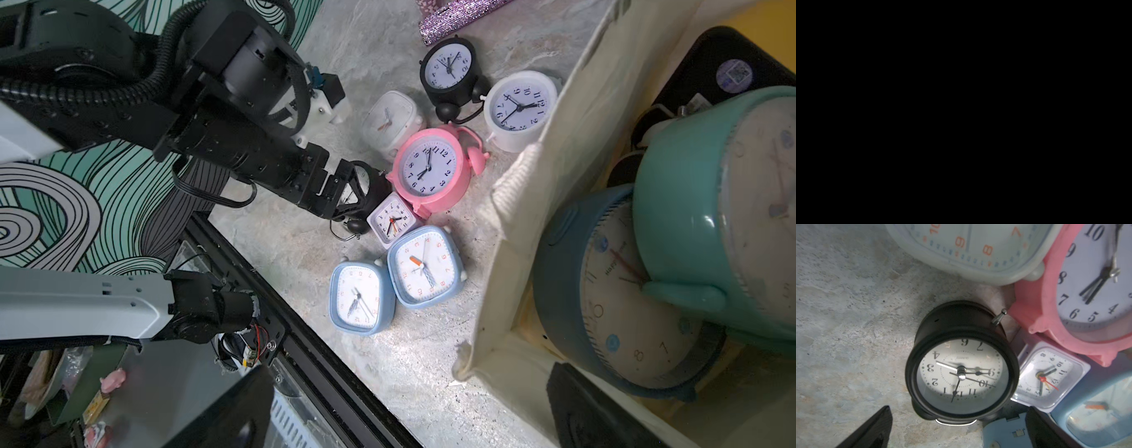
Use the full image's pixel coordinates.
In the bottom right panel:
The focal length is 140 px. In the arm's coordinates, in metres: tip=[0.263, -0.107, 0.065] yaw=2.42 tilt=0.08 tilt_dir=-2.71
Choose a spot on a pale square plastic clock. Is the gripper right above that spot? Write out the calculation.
Pale square plastic clock: at (967, 229)
Where the gripper would land: (958, 386)
Offset right in the picture ≈ 0.007 m
Offset up in the picture ≈ 0.103 m
Picture right, in the arm's axes = (cos(yaw), sin(yaw)) = (cos(2.42), sin(2.42)) = (-0.751, 0.661)
Picture up, in the arm's axes = (-sin(yaw), cos(yaw)) = (-0.661, -0.751)
Move = offset right × picture right + offset up × picture up = 0.007 × (-0.751, 0.661) + 0.103 × (-0.661, -0.751) = (-0.073, -0.073) m
Target = tip + move = (0.263, -0.107) + (-0.073, -0.073) = (0.190, -0.180) m
Distance to move = √((-0.073)² + (-0.073)²) = 0.103 m
Lined up (within 0.02 m)? 0.103 ≥ 0.02, so no
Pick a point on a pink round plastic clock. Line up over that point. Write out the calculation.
Pink round plastic clock: at (1107, 274)
Where the gripper would land: (958, 386)
Offset right in the picture ≈ 0.106 m
Offset up in the picture ≈ 0.080 m
Picture right, in the arm's axes = (cos(yaw), sin(yaw)) = (cos(2.42), sin(2.42)) = (-0.751, 0.661)
Picture up, in the arm's axes = (-sin(yaw), cos(yaw)) = (-0.661, -0.751)
Move = offset right × picture right + offset up × picture up = 0.106 × (-0.751, 0.661) + 0.080 × (-0.661, -0.751) = (-0.132, 0.010) m
Target = tip + move = (0.263, -0.107) + (-0.132, 0.010) = (0.131, -0.097) m
Distance to move = √((-0.132)² + 0.010²) = 0.132 m
Lined up before moving (within 0.02 m)? 0.132 ≥ 0.02, so no
